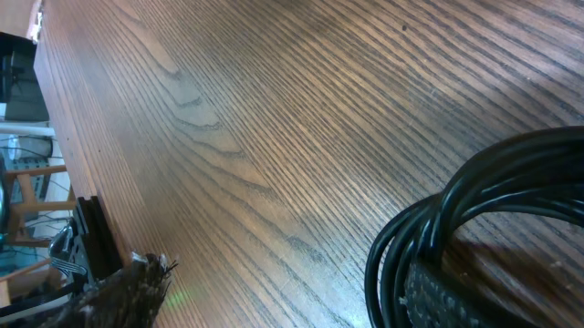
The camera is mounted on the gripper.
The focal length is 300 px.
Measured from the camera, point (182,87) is 233 millimetres away.
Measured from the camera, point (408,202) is 123 millimetres away.
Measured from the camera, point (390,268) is 115 millimetres away.
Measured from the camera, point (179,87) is 236 millimetres away.
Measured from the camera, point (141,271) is 78 millimetres away.
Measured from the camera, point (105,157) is 336 millimetres away.
